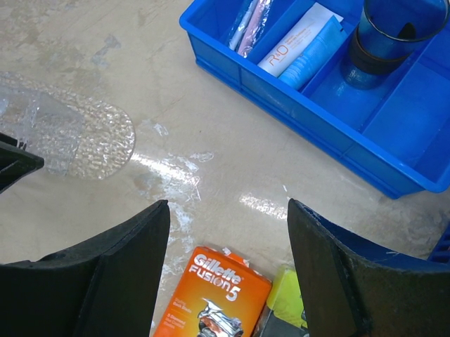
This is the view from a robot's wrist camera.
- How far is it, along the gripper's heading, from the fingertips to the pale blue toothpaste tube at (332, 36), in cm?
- 30.2 centimetres
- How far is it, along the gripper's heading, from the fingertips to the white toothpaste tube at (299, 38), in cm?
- 30.0 centimetres
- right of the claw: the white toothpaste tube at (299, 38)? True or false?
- true
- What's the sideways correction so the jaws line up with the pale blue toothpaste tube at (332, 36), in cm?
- right: 14.0 centimetres
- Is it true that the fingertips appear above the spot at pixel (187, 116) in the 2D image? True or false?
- false
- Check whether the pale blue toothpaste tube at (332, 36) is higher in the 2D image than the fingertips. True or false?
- true
